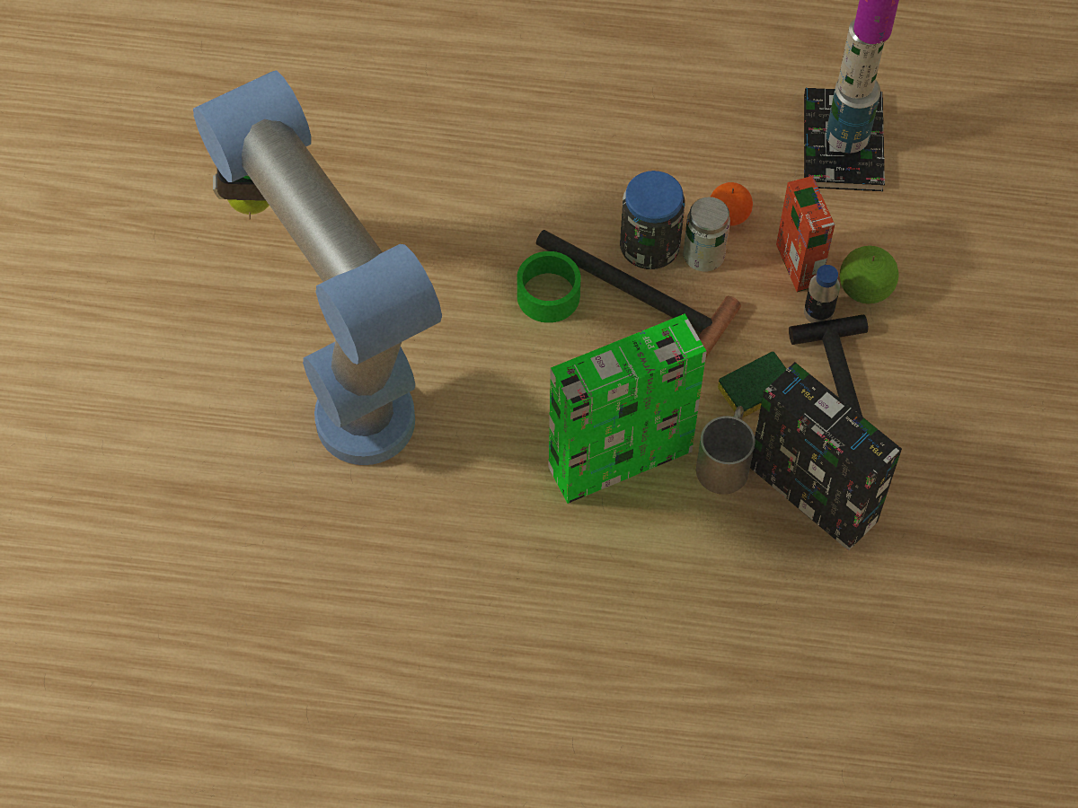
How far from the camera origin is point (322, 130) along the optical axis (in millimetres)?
3304

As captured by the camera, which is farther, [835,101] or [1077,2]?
[1077,2]

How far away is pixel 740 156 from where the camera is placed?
3285 millimetres

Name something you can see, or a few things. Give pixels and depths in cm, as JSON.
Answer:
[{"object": "sponge", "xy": [751, 382], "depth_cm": 307.1}, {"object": "mug", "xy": [725, 453], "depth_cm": 304.2}]

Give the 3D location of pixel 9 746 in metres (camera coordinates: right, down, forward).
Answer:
(-0.690, 0.447, 2.838)

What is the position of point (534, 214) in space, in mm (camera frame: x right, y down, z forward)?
(-7, -282, 3235)

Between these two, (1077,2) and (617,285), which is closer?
(617,285)

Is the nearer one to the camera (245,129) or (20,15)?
(245,129)

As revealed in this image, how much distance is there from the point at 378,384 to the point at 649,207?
0.492 meters

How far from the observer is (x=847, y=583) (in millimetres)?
2954

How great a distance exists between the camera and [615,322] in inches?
123.88

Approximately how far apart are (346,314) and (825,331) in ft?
2.759

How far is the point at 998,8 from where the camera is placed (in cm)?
342.2

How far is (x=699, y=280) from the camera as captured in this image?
10.437 ft

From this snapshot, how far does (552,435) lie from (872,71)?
2.346 feet

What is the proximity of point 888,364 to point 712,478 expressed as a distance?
0.333 m

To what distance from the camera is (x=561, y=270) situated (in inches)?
124.81

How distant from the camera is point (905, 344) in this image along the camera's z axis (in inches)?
123.30
